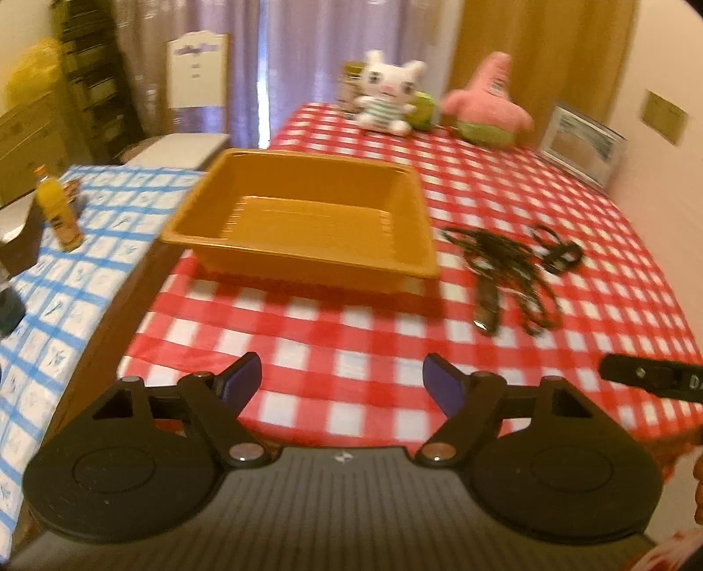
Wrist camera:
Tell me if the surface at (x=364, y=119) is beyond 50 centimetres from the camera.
yes
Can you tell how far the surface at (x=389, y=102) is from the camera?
61.6 centimetres
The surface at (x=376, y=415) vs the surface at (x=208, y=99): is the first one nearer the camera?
yes
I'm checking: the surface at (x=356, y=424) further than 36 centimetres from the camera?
no
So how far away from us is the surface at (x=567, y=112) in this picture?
61.2 centimetres
